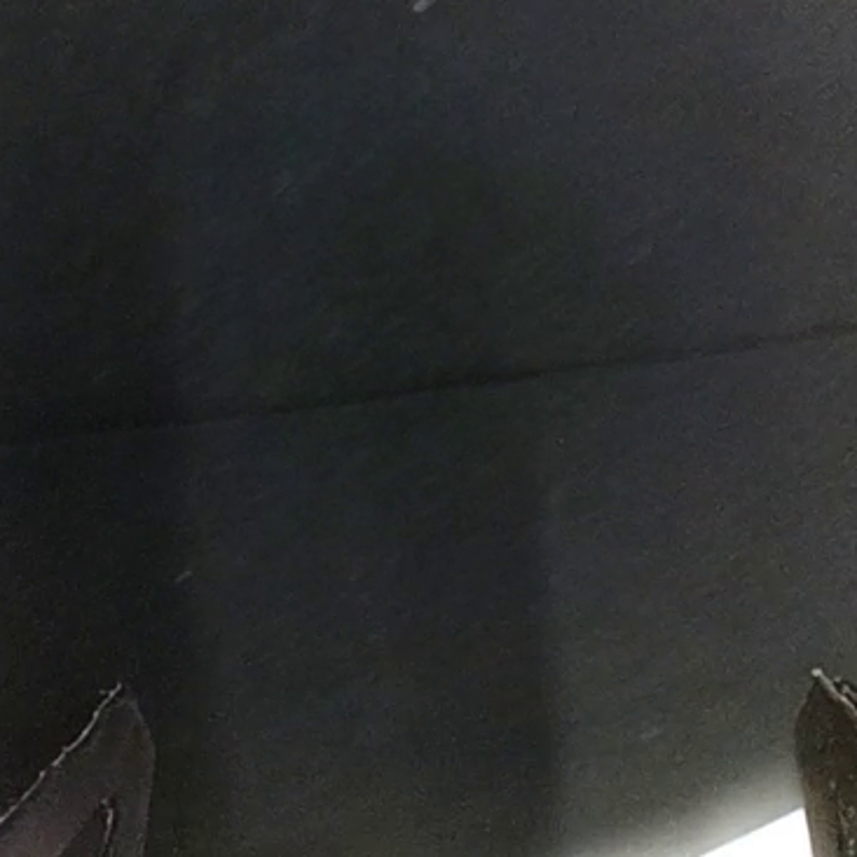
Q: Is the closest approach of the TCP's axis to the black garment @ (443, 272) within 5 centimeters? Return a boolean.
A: true
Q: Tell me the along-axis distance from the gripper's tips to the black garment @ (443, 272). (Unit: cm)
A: 9.5 centimeters
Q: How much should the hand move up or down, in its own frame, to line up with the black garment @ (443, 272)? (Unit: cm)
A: up by 2.9 centimeters
